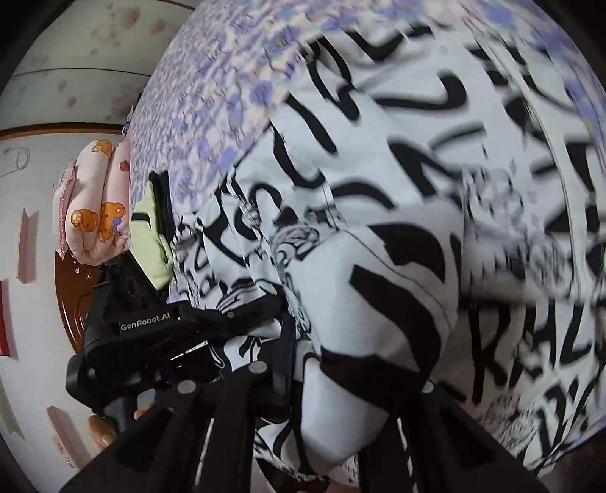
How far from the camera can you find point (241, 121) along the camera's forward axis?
11.33 inches

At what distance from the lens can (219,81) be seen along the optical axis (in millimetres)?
325

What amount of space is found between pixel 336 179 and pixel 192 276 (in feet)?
1.03

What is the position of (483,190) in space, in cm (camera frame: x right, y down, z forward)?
(12.7, -4.9, 12.4)

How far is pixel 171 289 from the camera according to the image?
1.530ft

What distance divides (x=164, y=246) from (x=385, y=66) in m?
0.49

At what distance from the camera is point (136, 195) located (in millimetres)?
700

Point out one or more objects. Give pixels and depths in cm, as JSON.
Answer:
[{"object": "floral bed", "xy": [212, 94], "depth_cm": 33.9}, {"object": "printed shirt", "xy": [378, 189], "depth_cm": 16.0}]

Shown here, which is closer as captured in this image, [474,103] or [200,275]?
[474,103]

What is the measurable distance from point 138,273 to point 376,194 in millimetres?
188

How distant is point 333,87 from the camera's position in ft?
0.55

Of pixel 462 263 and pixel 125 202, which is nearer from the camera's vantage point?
pixel 462 263

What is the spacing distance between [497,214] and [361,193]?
0.347ft

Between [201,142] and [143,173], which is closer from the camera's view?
[201,142]

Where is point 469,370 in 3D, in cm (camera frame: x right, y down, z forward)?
(13.2, 8.8, 13.5)

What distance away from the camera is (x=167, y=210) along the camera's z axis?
1.512 ft

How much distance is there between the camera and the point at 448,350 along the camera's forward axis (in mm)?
149

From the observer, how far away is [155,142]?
22.76 inches
